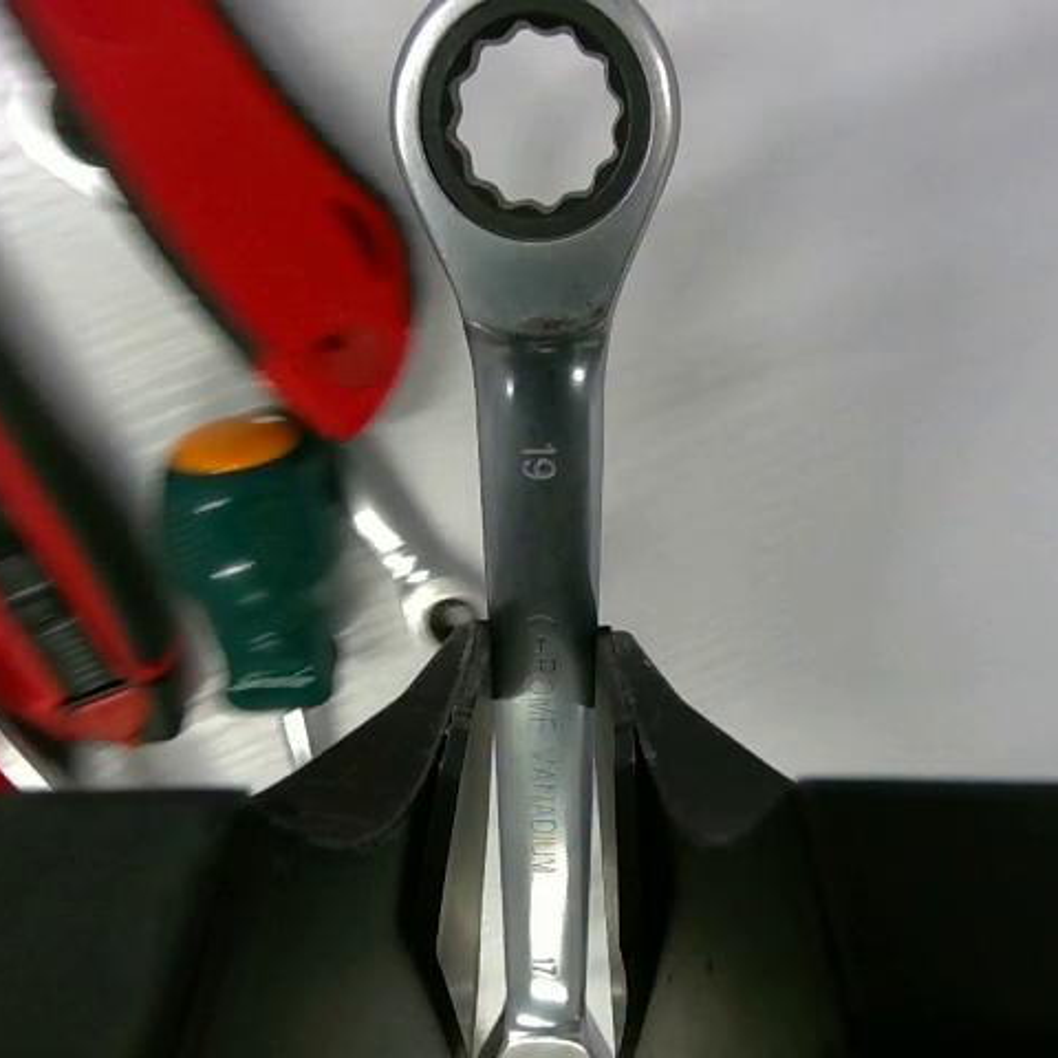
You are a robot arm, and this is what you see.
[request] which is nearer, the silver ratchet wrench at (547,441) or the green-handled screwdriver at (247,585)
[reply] Between the silver ratchet wrench at (547,441) and the green-handled screwdriver at (247,585), the one that comes first in depth is the silver ratchet wrench.
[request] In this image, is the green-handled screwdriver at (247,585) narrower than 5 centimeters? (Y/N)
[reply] Y
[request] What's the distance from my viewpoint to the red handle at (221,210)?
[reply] The distance from the camera to the red handle at (221,210) is 14.1 centimeters.
